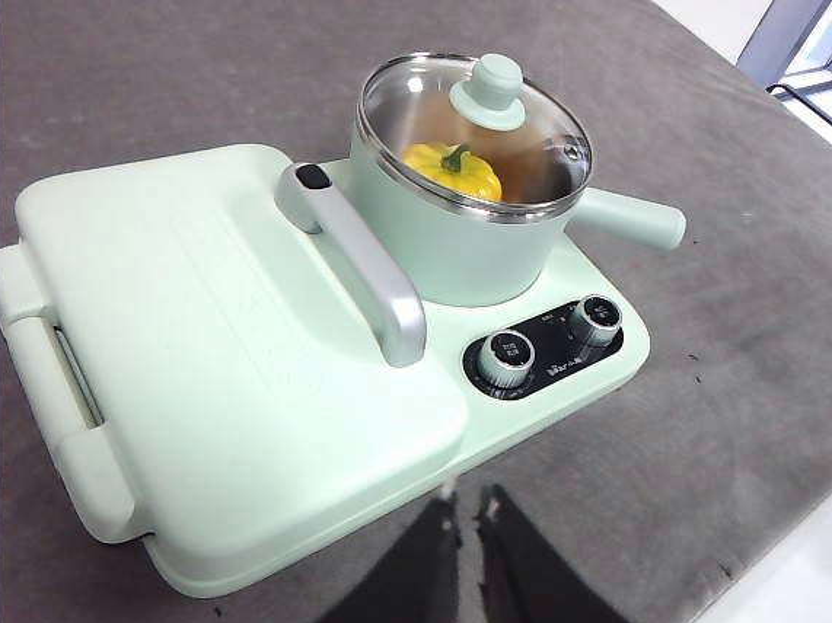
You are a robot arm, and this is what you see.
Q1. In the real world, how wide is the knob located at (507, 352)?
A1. 3.3 cm

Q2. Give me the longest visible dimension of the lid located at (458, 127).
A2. 15.3 cm

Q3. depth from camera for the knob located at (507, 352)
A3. 41.6 cm

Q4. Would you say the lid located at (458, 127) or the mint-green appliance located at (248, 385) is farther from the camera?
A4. the lid

